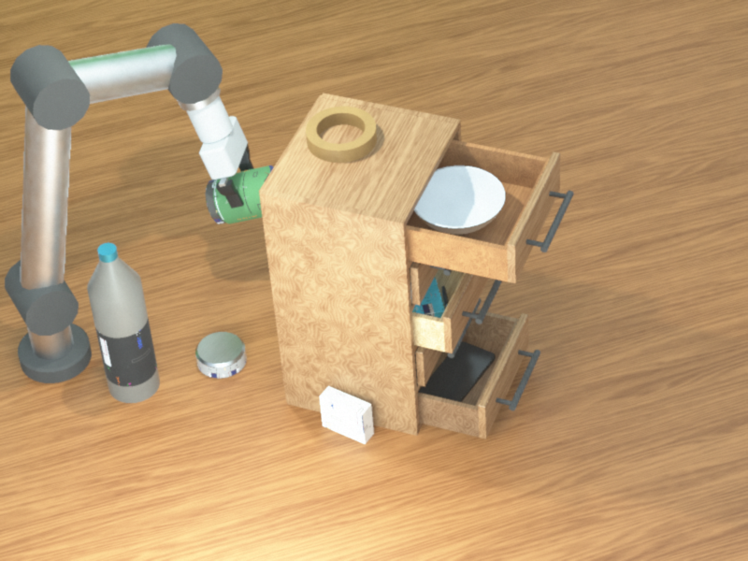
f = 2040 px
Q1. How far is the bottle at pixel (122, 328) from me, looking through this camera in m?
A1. 3.31

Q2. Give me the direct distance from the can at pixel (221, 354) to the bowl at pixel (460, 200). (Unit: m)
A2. 0.54

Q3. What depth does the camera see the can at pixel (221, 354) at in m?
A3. 3.45

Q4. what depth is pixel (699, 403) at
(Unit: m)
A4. 3.35

